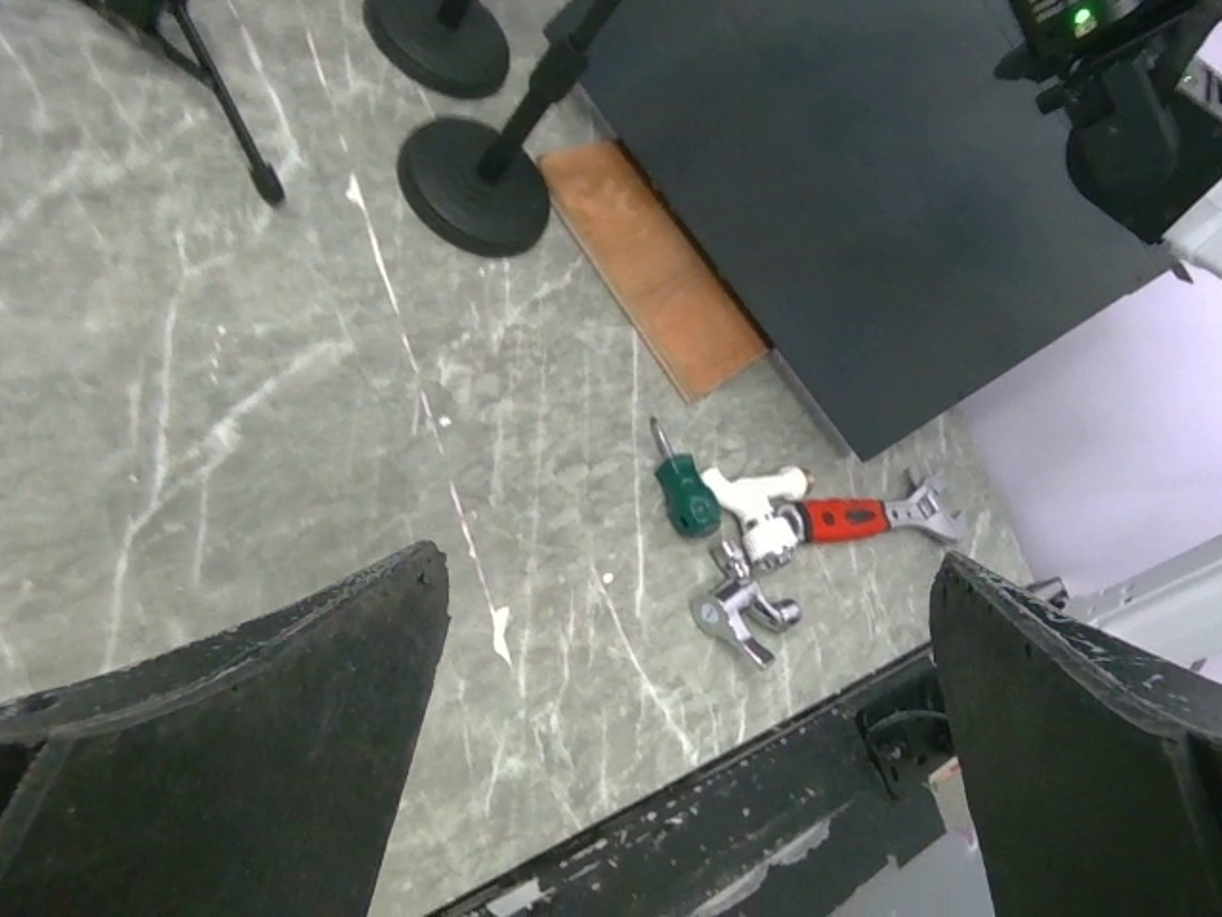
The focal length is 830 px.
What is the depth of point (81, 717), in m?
0.071
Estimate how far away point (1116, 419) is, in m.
0.835
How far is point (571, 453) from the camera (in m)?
0.559
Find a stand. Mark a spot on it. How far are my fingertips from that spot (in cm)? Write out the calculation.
Where the fingertips would meet: at (687, 560), depth ≈ 14.9 cm
Stand: at (440, 37), depth ≈ 60.2 cm
Ahead = object depth - fingertip depth = 60.2 - 14.9 = 45.3 cm
Right of the fingertips ≈ -20.1 cm
Down from the fingertips ≈ -33.1 cm
Distance = √(ahead² + right² + down²) = √(45.3² + (-20.1)² + (-33.1)²) = 59.6 cm
